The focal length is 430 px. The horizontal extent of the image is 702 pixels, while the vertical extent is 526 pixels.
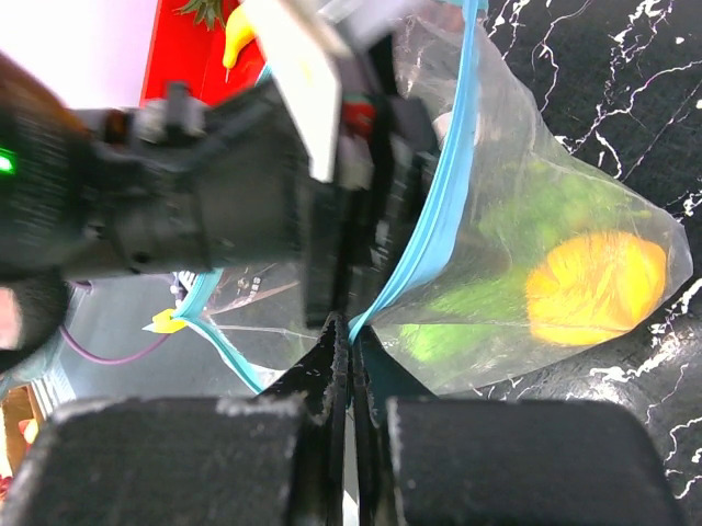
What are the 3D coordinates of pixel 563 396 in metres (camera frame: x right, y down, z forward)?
(0.153, 0.095, 0.314)

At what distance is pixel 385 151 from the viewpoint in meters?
0.117

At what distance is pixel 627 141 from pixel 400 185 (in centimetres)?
26.8

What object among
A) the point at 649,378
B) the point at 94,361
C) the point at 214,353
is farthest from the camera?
the point at 94,361

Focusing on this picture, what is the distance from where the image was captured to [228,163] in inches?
5.02

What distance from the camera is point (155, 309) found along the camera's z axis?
2.029ft

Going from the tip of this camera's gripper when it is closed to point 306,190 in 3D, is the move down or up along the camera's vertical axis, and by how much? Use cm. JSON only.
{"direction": "up", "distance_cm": 4.1}

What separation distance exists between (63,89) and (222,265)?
64.7cm

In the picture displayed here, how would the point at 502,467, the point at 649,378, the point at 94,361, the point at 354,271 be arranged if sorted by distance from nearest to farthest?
the point at 502,467 → the point at 354,271 → the point at 649,378 → the point at 94,361

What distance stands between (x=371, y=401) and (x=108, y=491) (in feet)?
0.170

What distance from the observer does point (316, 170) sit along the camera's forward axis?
4.47 inches

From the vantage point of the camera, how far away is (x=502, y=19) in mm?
361

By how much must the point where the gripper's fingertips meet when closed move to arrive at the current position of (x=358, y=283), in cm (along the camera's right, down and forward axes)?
(0.3, -1.4, 0.1)

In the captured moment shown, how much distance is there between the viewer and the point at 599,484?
1.19 inches

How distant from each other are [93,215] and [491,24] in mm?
368

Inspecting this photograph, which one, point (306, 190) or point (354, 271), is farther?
point (354, 271)

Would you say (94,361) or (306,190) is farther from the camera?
(94,361)

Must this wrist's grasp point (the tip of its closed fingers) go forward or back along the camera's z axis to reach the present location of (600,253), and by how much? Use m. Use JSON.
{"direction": "forward", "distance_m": 0.138}

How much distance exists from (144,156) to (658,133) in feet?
1.064

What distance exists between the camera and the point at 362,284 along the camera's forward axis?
150mm

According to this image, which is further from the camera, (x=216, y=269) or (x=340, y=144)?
(x=216, y=269)

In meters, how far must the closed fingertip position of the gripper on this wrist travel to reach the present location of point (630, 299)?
0.229

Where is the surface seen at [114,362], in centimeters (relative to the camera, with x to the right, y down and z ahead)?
(-37.9, 14.9, 67.1)

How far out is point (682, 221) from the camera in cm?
28.1

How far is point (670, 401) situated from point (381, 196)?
0.897 ft

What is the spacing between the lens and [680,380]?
27.5 cm

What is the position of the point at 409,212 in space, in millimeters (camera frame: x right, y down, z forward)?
(16, -17, 128)
